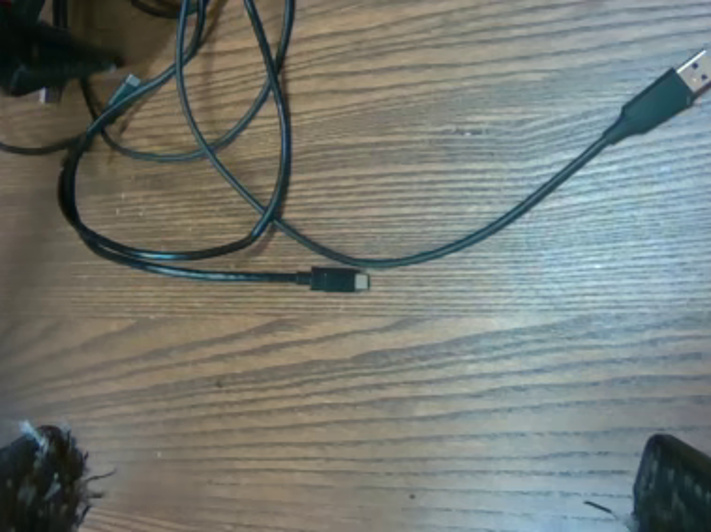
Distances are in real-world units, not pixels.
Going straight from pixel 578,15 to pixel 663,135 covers 6.6cm.
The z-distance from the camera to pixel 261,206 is 34.0cm.
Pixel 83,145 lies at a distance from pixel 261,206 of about 15.1cm.
